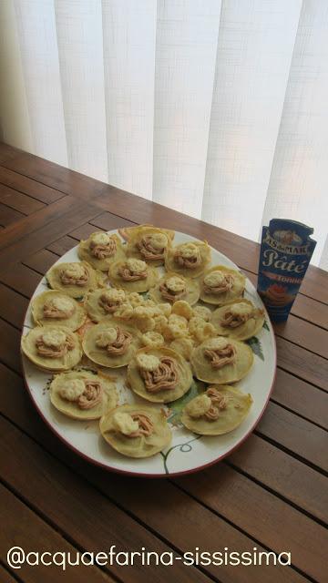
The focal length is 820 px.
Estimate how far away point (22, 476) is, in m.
0.836
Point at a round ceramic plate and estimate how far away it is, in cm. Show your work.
Pixel: (182, 438)
Edges: (49, 424), (271, 385)
Size in the image = sqrt((271 - 49)**2 + (424 - 385)**2) = 225 px
True size ~ 23.2 cm
Distance from the camera = focal length * true size / size in the image = 820 * 23.2 / 225 = 84.6 cm
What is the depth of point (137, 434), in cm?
82.6
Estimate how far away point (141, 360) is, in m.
0.886
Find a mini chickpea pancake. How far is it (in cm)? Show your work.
Pixel: (217, 410)
Edges: (181, 422), (251, 398)
Size in the image = sqrt((251 - 181)**2 + (422 - 398)**2) = 74 px
True size ~ 7.7 cm
Distance from the camera = focal length * true size / size in the image = 820 * 7.7 / 74 = 85.3 cm
